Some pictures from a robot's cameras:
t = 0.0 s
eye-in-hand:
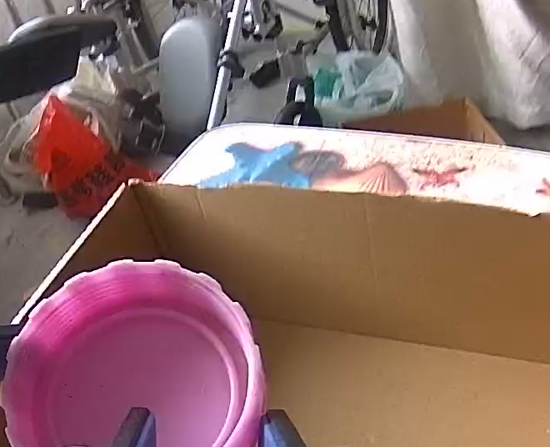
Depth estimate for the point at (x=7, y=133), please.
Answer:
1624mm.
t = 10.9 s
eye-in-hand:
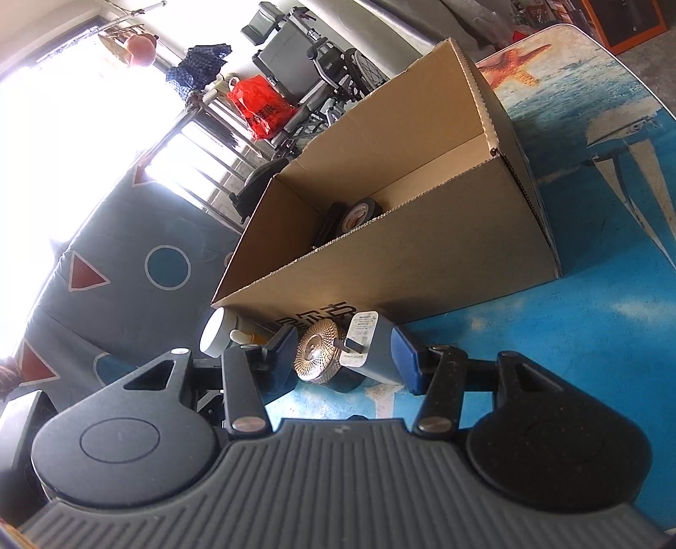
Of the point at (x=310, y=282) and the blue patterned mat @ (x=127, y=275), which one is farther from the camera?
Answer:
The blue patterned mat @ (x=127, y=275).
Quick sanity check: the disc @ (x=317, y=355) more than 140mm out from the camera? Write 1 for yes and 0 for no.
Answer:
1
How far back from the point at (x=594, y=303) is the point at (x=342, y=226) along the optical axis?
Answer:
276mm.
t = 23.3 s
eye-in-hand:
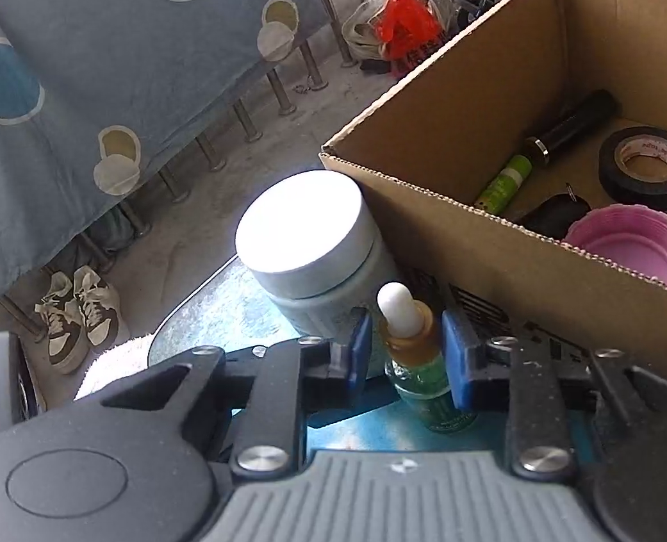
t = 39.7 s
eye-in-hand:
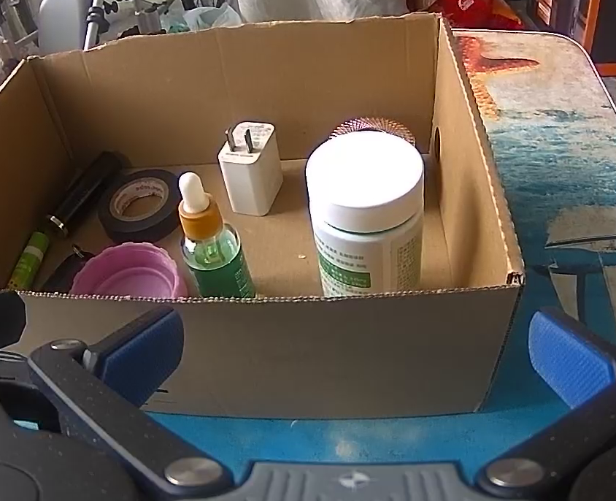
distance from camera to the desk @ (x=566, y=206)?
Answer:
355mm.
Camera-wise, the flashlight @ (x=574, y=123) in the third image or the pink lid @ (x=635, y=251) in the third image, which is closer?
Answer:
The pink lid.
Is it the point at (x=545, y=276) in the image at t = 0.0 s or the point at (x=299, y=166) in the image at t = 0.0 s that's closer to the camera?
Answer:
The point at (x=545, y=276) in the image at t = 0.0 s.
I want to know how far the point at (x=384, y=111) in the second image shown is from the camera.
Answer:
327mm.
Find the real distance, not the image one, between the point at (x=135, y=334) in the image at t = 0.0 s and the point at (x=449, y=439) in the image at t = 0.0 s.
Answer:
238mm.
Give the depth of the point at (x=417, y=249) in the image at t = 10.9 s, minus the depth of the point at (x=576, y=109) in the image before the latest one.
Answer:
-115mm.
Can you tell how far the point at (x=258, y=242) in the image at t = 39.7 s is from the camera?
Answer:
364mm.
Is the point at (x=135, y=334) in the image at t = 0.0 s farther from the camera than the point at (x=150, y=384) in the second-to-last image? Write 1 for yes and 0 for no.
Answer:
1
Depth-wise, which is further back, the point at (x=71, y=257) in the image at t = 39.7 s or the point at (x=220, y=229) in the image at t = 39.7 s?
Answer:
The point at (x=71, y=257) in the image at t = 39.7 s.
